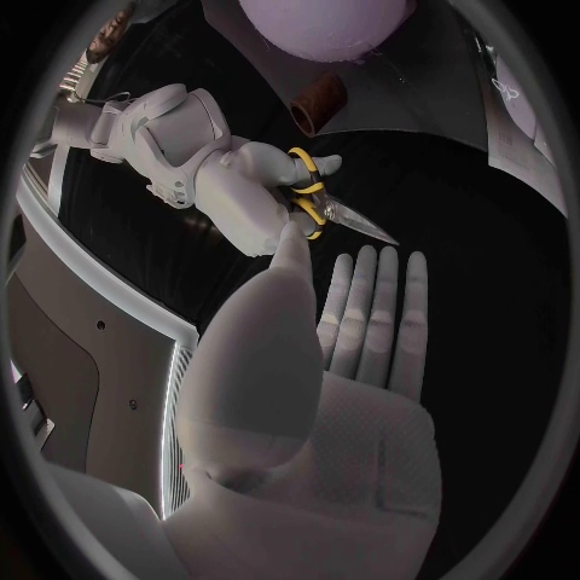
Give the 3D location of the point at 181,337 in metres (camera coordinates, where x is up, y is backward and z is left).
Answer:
(-0.357, -1.333, 1.051)

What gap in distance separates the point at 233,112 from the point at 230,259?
35.16 inches

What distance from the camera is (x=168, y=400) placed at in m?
0.977

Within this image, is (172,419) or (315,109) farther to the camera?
(172,419)

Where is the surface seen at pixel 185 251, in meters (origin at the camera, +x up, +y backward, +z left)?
(0.255, -1.154, 0.866)

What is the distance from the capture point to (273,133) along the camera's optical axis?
953 millimetres

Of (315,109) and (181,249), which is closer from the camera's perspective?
(315,109)

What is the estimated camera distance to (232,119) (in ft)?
2.697

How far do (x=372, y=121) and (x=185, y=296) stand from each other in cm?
162.5

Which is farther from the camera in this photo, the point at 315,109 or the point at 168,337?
the point at 168,337

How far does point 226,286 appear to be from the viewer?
4.317ft

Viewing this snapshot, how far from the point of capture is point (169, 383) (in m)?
1.051

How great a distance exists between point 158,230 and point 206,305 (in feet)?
2.284

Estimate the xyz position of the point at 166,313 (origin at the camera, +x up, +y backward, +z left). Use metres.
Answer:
(-0.172, -1.291, 1.204)

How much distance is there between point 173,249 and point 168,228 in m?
0.144

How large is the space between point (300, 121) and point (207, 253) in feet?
3.766

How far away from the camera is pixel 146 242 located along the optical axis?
0.992 meters

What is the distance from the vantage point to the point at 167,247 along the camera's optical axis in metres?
1.081

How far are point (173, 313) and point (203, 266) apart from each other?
547mm

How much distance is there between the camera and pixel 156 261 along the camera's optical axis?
3.596ft

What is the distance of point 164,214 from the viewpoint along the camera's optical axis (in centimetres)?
96.0
